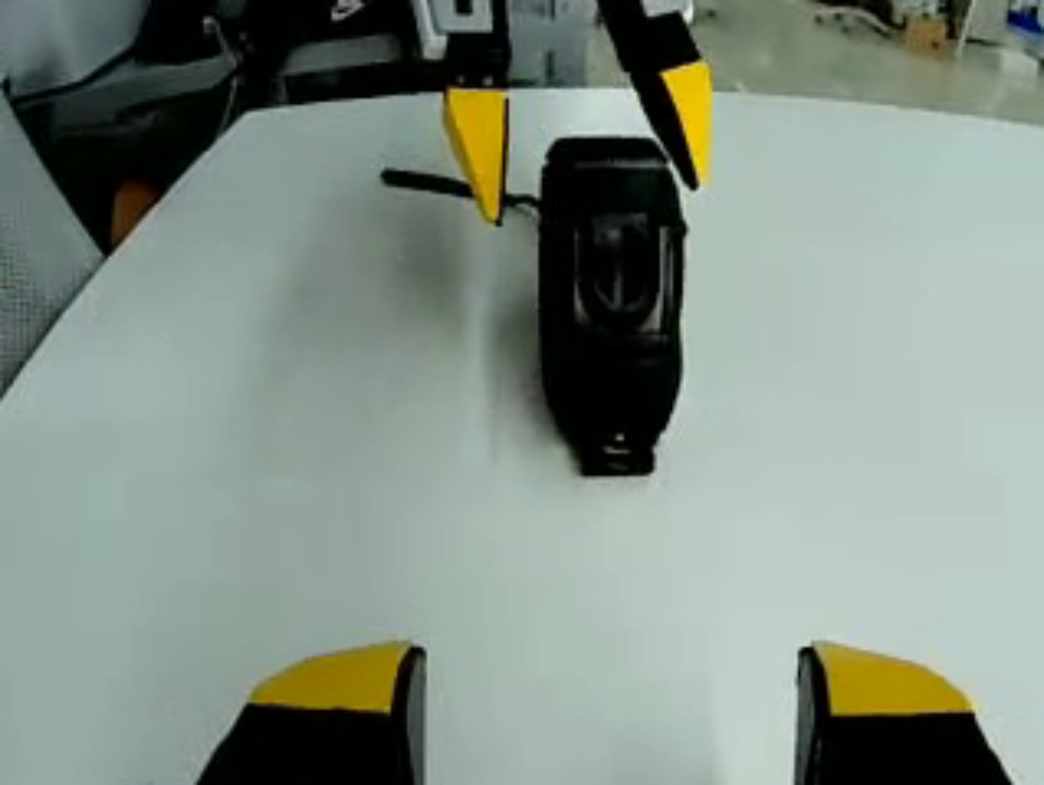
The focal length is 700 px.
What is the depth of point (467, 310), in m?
0.290
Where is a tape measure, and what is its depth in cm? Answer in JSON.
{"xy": [609, 293], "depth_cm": 21.5}
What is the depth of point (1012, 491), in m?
0.214
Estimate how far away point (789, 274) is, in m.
0.329
